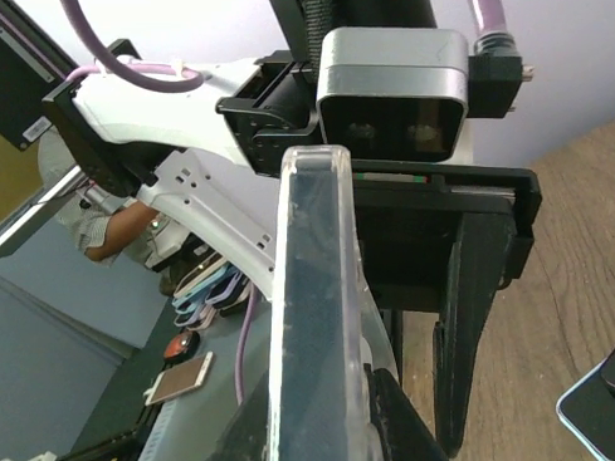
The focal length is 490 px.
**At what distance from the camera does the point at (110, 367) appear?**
Roughly 359.8 centimetres from the viewpoint.

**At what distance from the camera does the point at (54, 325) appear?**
Roughly 347.3 centimetres from the viewpoint.

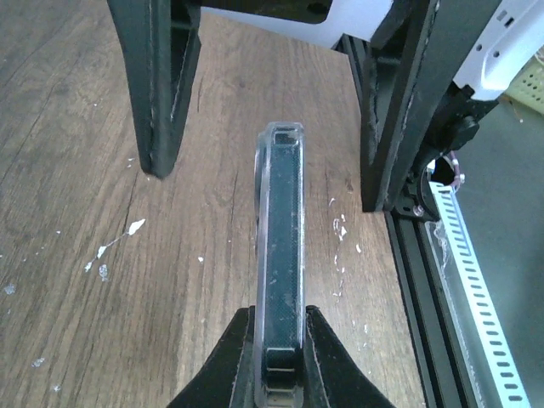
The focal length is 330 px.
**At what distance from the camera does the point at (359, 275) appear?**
Roughly 37.0 centimetres from the viewpoint.

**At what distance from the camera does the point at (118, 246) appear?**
Roughly 30.5 centimetres from the viewpoint.

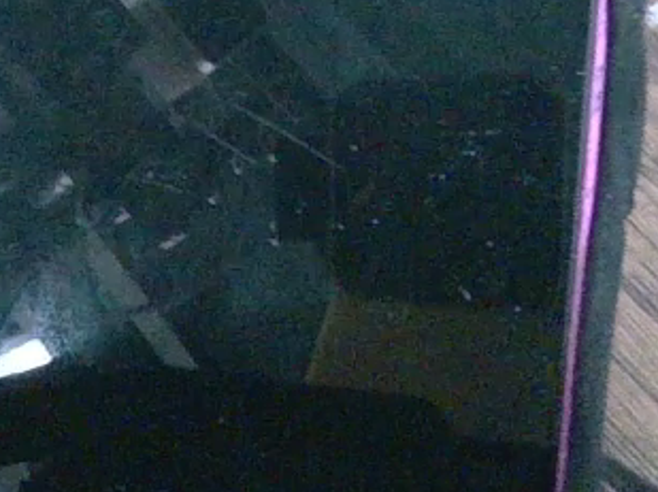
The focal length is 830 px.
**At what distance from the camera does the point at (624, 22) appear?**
Roughly 8.7 centimetres from the viewpoint.

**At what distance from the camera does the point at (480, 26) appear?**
Roughly 8.2 centimetres from the viewpoint.

